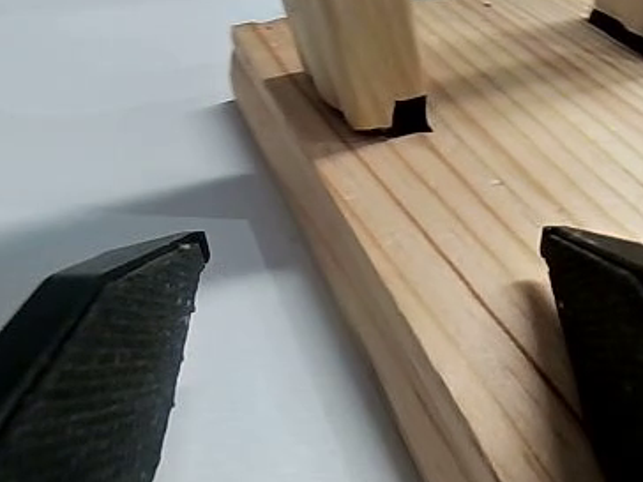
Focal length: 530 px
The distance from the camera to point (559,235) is 3 in.
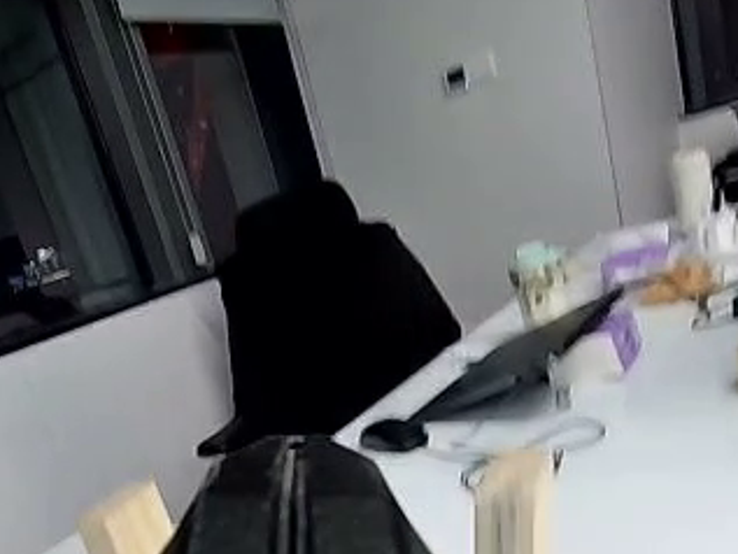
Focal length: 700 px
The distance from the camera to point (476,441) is 32 in.
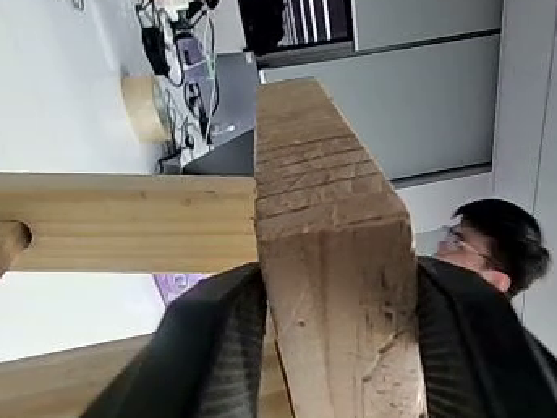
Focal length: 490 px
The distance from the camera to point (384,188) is 4 in.
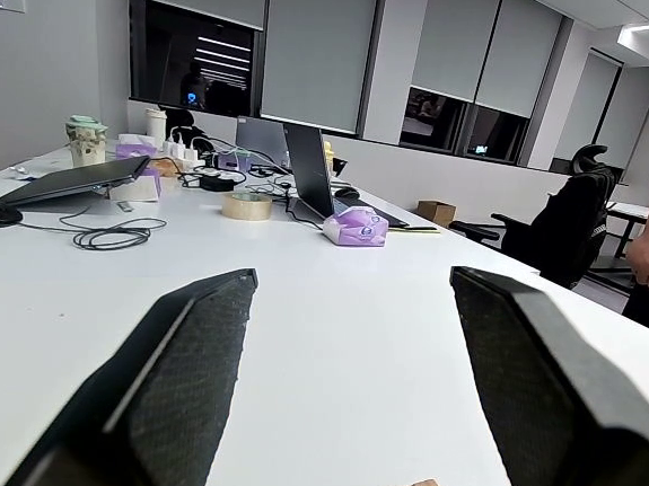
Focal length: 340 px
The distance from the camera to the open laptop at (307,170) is 38 in.
